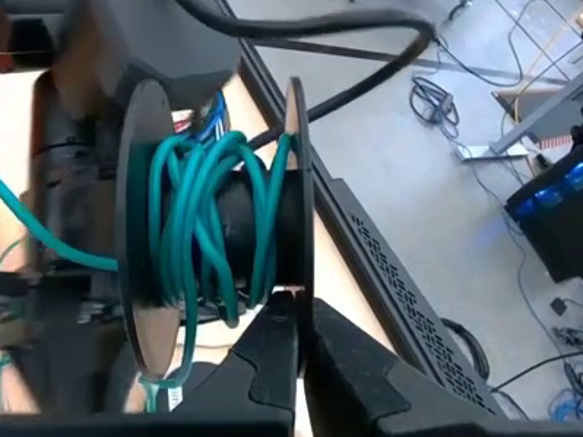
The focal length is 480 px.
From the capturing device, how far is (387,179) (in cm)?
204.4

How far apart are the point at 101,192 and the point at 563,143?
3238 millimetres

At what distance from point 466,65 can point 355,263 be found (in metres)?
3.168

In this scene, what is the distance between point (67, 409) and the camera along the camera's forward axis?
0.196 meters

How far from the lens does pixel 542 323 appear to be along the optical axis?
2.014m

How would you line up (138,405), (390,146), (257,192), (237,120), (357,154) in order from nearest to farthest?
(257,192), (138,405), (237,120), (357,154), (390,146)

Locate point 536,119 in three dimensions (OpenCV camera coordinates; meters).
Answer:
(1.281, -0.519, 2.594)

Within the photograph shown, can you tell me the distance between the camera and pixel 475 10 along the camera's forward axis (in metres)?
3.945

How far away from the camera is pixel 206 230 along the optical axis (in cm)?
11.4

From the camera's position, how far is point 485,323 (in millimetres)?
1827

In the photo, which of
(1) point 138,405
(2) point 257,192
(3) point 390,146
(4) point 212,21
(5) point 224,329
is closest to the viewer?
(2) point 257,192

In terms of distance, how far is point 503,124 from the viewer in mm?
3002

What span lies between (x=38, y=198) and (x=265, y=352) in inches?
7.35

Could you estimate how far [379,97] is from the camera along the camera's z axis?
2416mm

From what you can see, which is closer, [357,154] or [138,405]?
[138,405]

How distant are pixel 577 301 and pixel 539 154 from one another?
1.097m

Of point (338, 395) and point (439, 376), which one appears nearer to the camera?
point (338, 395)

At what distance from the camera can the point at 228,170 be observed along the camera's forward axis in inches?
4.62

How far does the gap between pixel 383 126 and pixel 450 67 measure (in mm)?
1143

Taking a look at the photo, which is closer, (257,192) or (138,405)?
(257,192)

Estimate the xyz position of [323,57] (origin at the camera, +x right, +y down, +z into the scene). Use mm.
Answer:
(151, -785, 2359)

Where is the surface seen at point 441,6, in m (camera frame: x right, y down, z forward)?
(1.077, -1.528, 3.543)

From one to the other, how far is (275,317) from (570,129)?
2.727m
